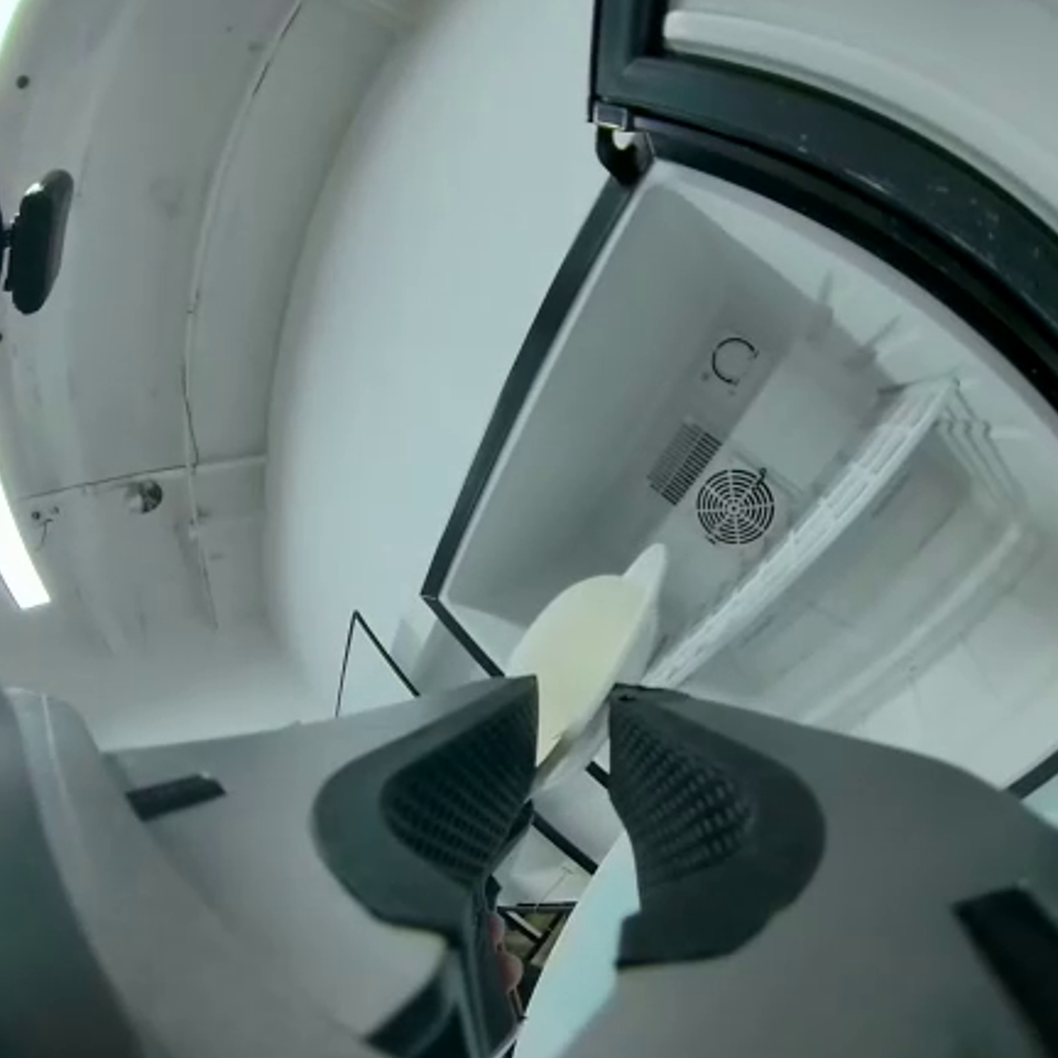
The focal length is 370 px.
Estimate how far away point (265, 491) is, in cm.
189.9
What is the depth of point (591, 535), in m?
0.470
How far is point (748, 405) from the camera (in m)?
0.345
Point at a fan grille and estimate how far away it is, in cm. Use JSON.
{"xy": [733, 503], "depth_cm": 36.4}
